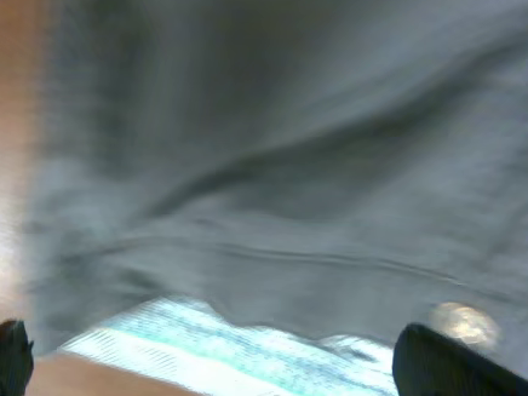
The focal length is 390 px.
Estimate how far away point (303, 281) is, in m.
0.18
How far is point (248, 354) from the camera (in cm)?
19.4
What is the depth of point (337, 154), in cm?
17.4
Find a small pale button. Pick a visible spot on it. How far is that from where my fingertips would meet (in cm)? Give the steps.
Where the fingertips would meet: at (211, 342), depth ≈ 9.5 cm
Small pale button: at (464, 322), depth ≈ 17.3 cm
Ahead = object depth − fingertip depth = 17.3 − 9.5 = 7.8 cm
Right of the fingertips ≈ 11.2 cm
Down from the fingertips ≈ 2.0 cm
Distance = √(ahead² + right² + down²) = √(7.8² + 11.2² + 2.0²) = 13.8 cm
